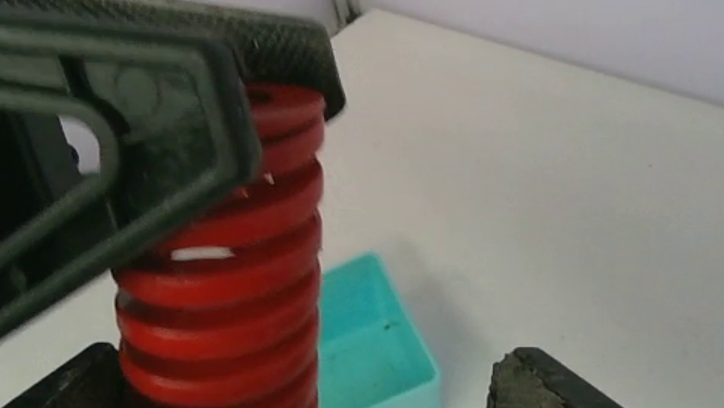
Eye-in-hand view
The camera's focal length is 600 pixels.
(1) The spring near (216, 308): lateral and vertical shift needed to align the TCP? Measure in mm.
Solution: 12mm left / 21mm up
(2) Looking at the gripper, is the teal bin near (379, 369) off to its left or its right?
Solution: right
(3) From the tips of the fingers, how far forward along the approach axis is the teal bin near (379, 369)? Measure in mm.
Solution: around 247mm
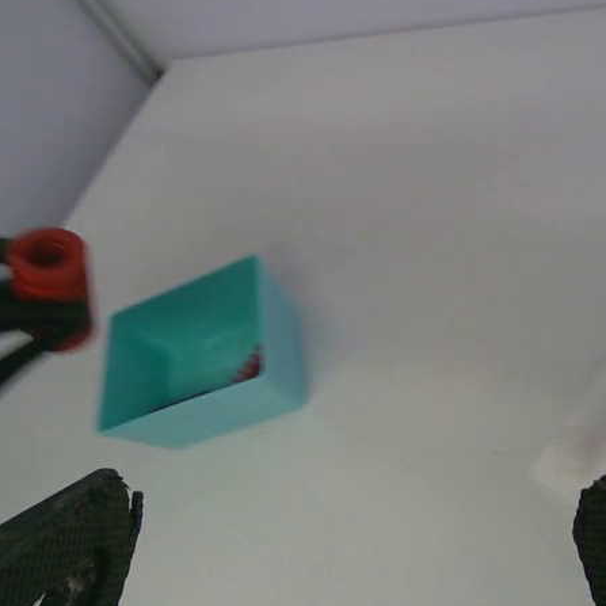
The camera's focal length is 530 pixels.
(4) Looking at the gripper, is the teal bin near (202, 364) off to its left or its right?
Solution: left
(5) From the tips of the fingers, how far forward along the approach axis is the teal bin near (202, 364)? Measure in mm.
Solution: around 323mm
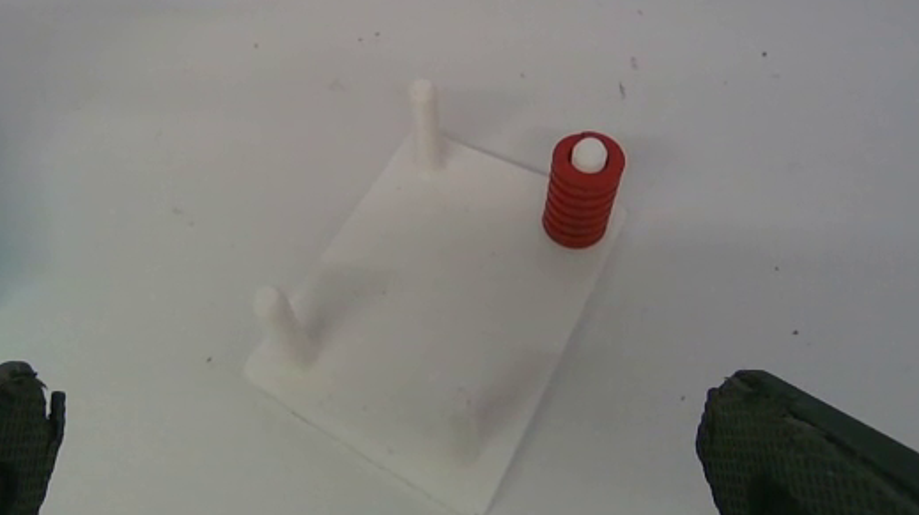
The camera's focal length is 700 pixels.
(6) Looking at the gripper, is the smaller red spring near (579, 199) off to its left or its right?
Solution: right
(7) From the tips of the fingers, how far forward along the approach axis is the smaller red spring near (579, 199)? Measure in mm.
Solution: around 193mm
